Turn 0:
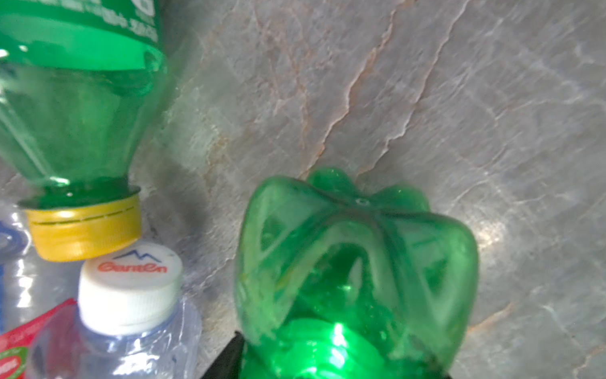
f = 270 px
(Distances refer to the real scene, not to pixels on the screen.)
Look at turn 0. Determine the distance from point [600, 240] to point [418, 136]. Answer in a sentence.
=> The distance from point [600, 240] to point [418, 136] is 2.8 in.
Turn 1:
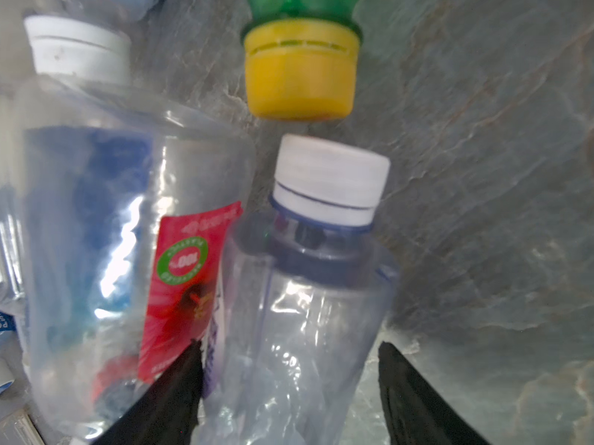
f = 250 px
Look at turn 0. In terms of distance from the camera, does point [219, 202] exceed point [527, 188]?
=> yes
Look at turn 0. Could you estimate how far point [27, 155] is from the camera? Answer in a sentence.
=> The distance from the camera to point [27, 155] is 3.4 in.
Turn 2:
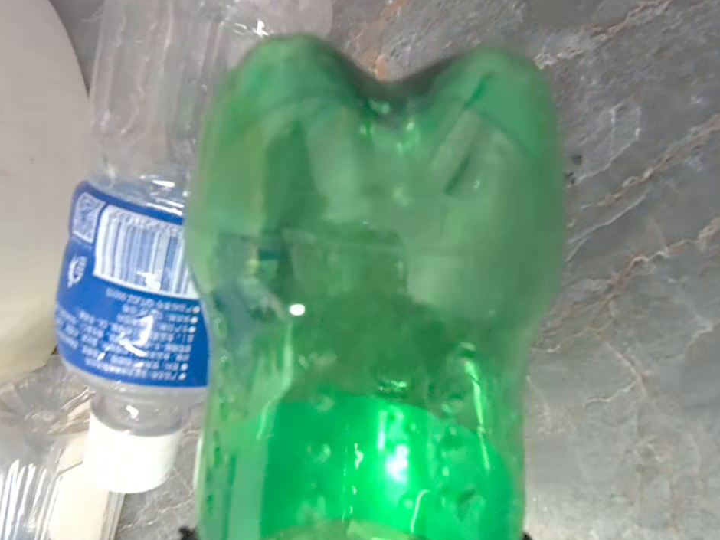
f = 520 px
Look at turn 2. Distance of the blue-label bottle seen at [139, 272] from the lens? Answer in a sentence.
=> The distance between the camera and the blue-label bottle seen at [139, 272] comes out to 5.4 in.
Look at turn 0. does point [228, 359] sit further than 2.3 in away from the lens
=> yes
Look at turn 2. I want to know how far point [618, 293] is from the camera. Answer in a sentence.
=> The camera is separated from point [618, 293] by 6.0 in.
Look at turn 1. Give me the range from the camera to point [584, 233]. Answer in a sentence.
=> Seen from the camera, point [584, 233] lies at a depth of 3.2 in.
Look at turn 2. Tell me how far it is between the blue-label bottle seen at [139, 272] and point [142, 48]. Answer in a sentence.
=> The direct distance between the blue-label bottle seen at [139, 272] and point [142, 48] works out to 2.2 in.
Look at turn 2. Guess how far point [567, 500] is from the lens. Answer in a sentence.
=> The distance between the camera and point [567, 500] comes out to 6.3 in.
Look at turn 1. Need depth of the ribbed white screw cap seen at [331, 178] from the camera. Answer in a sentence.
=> Along the camera's viewing axis, the ribbed white screw cap seen at [331, 178] is 2.4 in out.
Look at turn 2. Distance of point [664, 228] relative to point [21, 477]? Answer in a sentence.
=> The vector from point [21, 477] to point [664, 228] has a length of 8.4 in.
